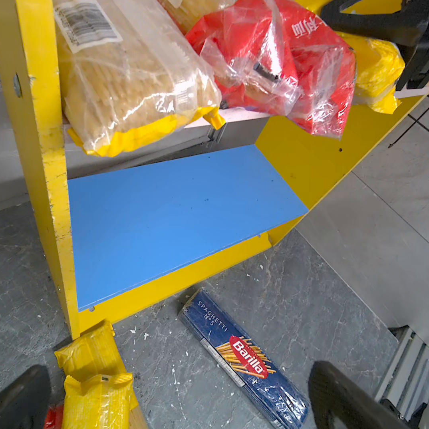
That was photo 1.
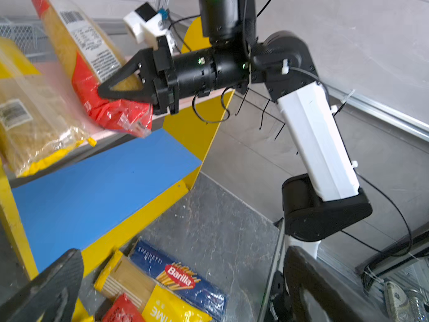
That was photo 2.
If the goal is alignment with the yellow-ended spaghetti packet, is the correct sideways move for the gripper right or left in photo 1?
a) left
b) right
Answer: a) left
